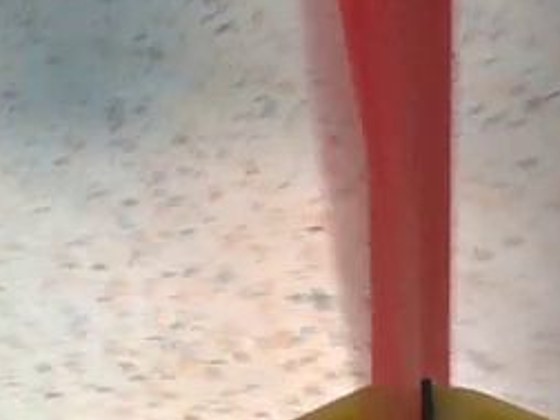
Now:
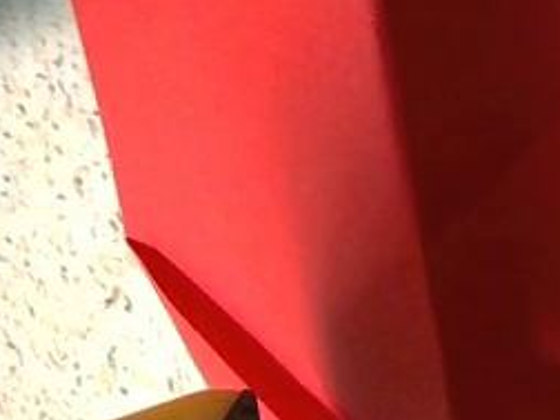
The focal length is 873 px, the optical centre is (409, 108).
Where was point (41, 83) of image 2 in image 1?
[154, 344]
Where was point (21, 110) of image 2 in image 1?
[125, 367]
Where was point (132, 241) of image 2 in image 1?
out of view
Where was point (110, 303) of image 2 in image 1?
out of view
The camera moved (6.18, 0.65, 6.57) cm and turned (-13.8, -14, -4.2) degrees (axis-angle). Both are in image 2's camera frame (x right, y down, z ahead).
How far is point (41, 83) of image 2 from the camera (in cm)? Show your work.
Match in image 1: (154, 344)
Lens distortion: small
Corrected for the turn = (154, 344) rotated by (13.8, 14, 4.2) degrees = (372, 112)
Parallax in x = 372 - 41 = 331 px
Pixels from centre = 372 - 409 = -37 px
Depth = (focal length * move right - pixels from centre * move ahead) / parallax = (873 * 6.18 - (-37) * 6.57) / 331 = (5395.14 - (-243.09)) / 331 = 5638.23 / 331 = 17.0 cm
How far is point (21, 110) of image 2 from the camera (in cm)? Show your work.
Match in image 1: (125, 367)
Lens distortion: small
Corrected for the turn = (125, 367) rotated by (13.8, 14, 4.2) degrees = (345, 130)
Parallax in x = 345 - 21 = 324 px
Pixels from centre = 345 - 409 = -64 px
Depth = (focal length * move right - pixels from centre * move ahead) / parallax = (873 * 6.18 - (-64) * 6.57) / 324 = (5395.14 - (-420.48)) / 324 = 5815.62 / 324 = 17.9 cm
